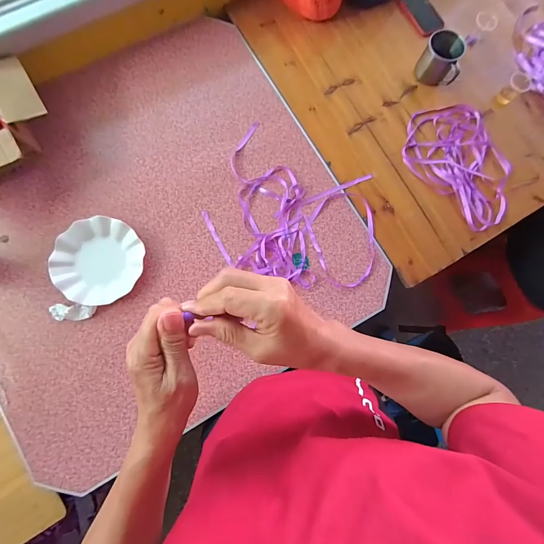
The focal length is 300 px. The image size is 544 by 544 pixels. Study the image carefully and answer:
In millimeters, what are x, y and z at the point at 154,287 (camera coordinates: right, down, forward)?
(-252, 33, 637)

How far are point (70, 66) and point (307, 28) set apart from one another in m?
0.57

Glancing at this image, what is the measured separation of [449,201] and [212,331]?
678 millimetres

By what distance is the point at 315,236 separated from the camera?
0.67 meters

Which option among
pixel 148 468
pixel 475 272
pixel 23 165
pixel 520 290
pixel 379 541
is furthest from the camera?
pixel 475 272

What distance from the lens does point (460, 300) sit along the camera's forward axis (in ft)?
4.04

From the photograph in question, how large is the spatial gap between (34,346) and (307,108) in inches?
31.44

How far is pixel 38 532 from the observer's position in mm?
579

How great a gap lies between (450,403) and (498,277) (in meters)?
0.98

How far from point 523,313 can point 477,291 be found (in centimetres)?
15.7

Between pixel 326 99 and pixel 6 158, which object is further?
pixel 326 99

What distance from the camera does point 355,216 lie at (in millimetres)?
683

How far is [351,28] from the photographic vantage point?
76.1 cm

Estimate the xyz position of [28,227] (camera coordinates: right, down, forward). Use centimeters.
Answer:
(-52.7, -9.6, 64.1)

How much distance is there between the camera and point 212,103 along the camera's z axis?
704mm

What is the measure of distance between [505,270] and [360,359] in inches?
40.96

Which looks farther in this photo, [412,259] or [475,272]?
[475,272]

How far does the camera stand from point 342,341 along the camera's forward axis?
283mm

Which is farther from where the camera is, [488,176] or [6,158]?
[488,176]

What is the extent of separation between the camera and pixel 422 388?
29.8 centimetres

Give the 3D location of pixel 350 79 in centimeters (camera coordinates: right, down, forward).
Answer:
(19.4, -47.6, 73.4)

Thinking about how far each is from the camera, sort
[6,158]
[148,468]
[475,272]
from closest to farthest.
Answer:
[148,468] < [6,158] < [475,272]

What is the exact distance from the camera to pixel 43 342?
60.6 cm
